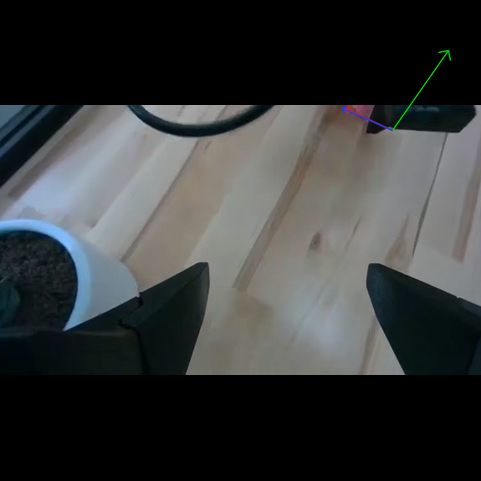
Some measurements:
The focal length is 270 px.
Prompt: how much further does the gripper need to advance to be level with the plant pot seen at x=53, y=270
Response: 49 millimetres

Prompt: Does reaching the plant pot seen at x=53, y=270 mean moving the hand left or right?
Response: left

